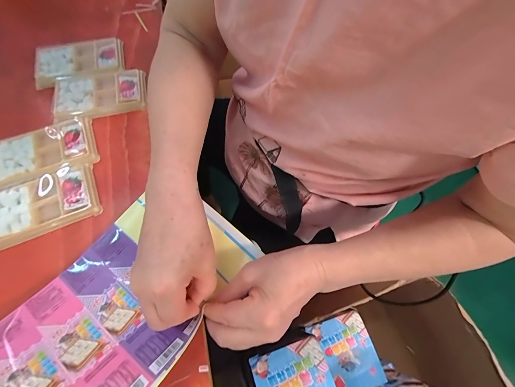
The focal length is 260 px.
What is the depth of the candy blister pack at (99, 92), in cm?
40.3
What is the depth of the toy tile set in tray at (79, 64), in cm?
43.1
